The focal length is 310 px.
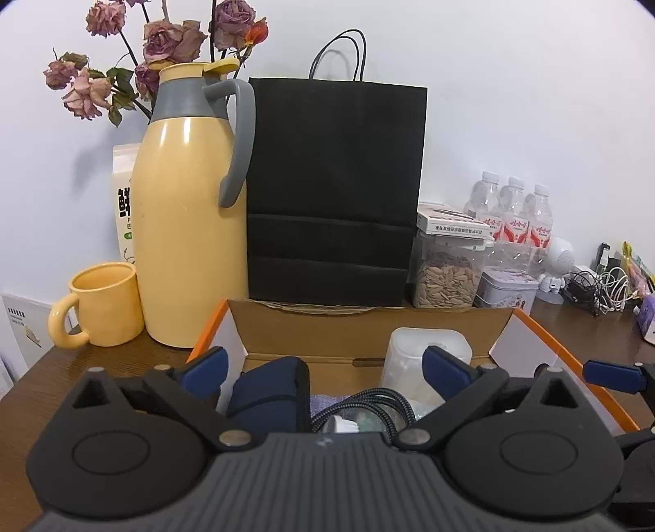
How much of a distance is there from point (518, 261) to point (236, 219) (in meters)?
0.494

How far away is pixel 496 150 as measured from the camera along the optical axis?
47.8 centimetres

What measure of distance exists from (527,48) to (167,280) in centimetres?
75.1

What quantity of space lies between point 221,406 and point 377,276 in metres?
0.289

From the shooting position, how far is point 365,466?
0.166 ft

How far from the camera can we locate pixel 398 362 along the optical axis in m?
0.208

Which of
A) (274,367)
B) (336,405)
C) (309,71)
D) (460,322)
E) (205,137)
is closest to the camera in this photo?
(336,405)

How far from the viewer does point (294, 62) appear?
431 mm

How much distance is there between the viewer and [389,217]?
0.411 meters

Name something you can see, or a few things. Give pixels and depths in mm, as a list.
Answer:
- yellow flask [186,229]: 274 mm

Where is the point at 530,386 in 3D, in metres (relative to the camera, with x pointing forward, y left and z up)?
(0.079, -0.067, -0.037)

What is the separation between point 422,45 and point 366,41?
0.335 ft

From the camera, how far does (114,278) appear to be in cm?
33.4

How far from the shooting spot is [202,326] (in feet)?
1.021

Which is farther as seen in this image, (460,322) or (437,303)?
(437,303)

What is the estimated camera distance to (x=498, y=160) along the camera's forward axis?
1.588ft

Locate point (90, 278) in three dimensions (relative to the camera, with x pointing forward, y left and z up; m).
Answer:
(0.313, 0.308, -0.007)

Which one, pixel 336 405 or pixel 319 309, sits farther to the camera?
pixel 319 309
